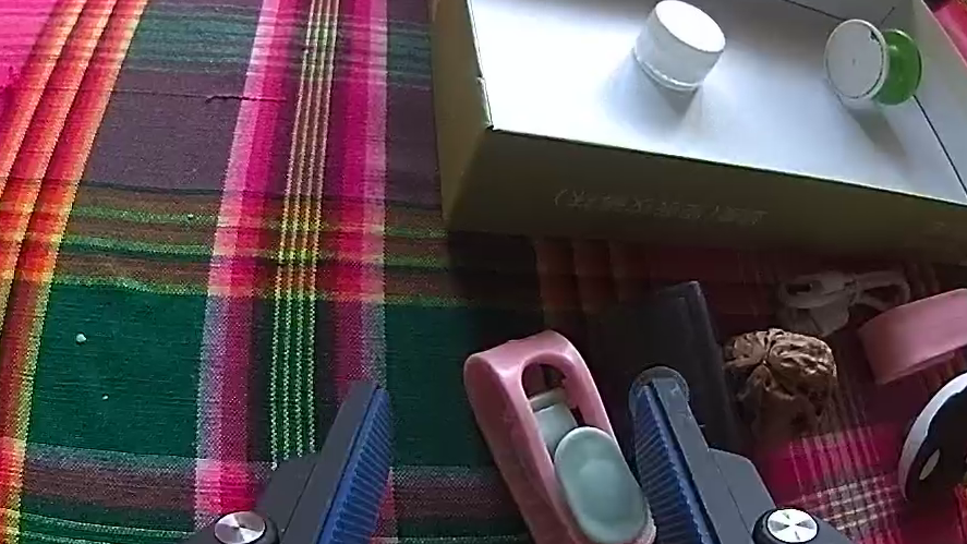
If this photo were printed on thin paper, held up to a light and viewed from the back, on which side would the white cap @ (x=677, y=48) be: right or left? left
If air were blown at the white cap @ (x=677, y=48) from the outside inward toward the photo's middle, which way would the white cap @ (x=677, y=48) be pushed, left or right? left
